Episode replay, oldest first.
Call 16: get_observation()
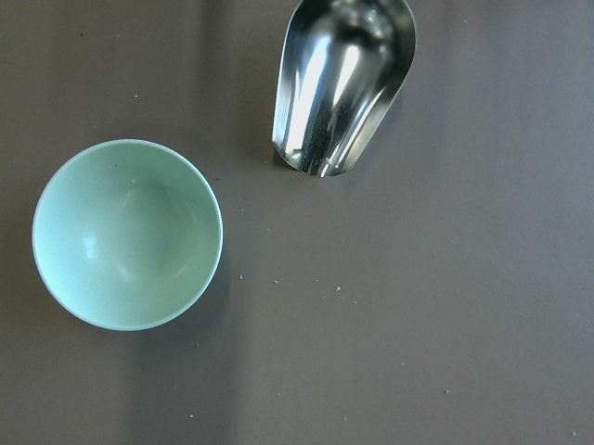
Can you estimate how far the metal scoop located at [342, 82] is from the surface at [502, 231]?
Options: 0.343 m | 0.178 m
0.178 m

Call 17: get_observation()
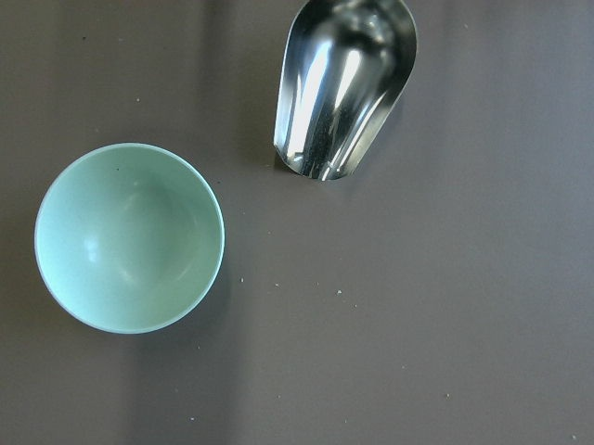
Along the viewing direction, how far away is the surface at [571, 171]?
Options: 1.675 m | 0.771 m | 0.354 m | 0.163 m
0.354 m

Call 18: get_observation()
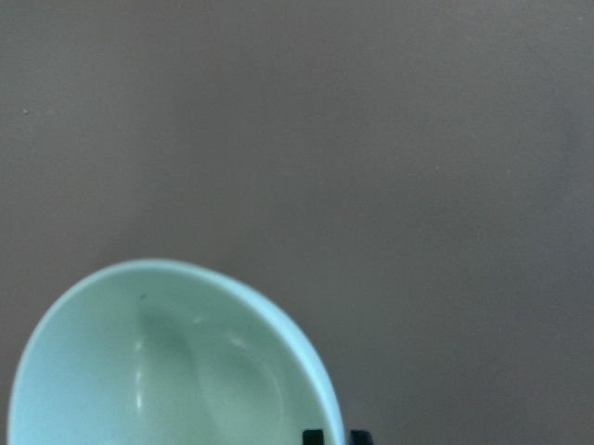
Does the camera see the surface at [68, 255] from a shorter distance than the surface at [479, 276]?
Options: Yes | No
No

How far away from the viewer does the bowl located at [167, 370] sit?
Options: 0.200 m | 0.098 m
0.200 m

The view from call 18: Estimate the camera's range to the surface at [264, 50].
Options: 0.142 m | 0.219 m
0.219 m

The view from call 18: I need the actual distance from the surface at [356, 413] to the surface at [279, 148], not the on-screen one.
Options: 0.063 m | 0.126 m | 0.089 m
0.126 m

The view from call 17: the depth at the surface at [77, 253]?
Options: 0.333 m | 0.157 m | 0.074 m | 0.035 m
0.333 m

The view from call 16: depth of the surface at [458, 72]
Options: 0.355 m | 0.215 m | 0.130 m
0.355 m

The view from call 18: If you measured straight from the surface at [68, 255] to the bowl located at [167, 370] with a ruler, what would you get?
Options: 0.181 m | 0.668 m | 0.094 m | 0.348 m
0.094 m

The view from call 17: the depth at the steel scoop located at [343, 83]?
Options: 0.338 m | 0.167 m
0.338 m

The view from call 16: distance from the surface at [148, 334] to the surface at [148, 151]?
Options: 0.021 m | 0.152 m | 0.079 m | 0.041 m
0.152 m

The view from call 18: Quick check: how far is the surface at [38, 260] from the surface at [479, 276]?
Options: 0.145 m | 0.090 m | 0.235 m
0.235 m

